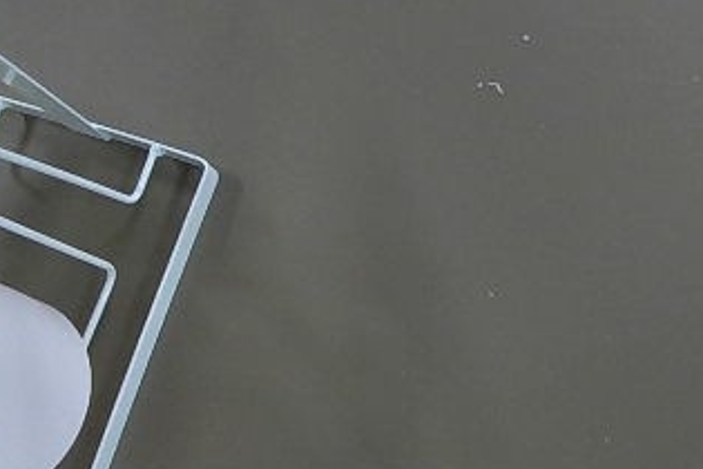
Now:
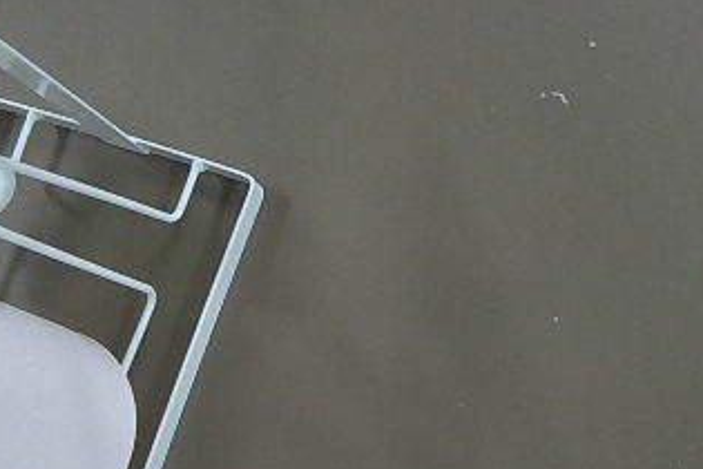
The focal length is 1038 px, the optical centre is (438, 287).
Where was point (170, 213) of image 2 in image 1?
[130, 195]
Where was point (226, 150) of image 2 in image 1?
[183, 137]
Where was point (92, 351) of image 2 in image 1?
[52, 318]
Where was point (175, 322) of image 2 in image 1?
[134, 297]
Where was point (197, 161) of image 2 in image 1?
[154, 146]
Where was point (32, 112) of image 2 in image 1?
[0, 101]
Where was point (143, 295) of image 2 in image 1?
[104, 272]
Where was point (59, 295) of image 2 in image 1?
[24, 273]
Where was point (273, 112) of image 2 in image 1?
[228, 101]
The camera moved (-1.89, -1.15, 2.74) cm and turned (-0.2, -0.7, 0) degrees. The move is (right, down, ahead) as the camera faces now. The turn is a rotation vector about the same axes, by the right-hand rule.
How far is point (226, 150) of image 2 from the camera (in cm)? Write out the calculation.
Same point in image 1: (183, 137)
Lens distortion: small
Without the rotation = (183, 137) rotated by (0.2, 0.7, 0) degrees = (196, 134)
Parallax in x = 196 − 226 = -30 px
Pixels from centre = 196 − 438 = -242 px
Depth = (focal length × move right − pixels from centre × move ahead) / parallax = (1038 × (-1.89) − (-242) × 2.74) / (-30) = (-1961.82 − (-663.08)) / (-30) = -1298.74 / (-30) = 43.3 cm
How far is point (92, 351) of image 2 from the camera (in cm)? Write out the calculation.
Same point in image 1: (52, 318)
Lens distortion: small
Without the rotation = (52, 318) rotated by (0.2, 0.7, 0) degrees = (66, 314)
Parallax in y = 314 − 351 = -37 px
Pixels from centre = 314 − 287 = 27 px
Depth = (focal length × move down − pixels from centre × move ahead) / parallax = (1038 × (-1.15) − 27 × 2.74) / (-37) = (-1193.7 − 73.98) / (-37) = -1267.68 / (-37) = 34.3 cm
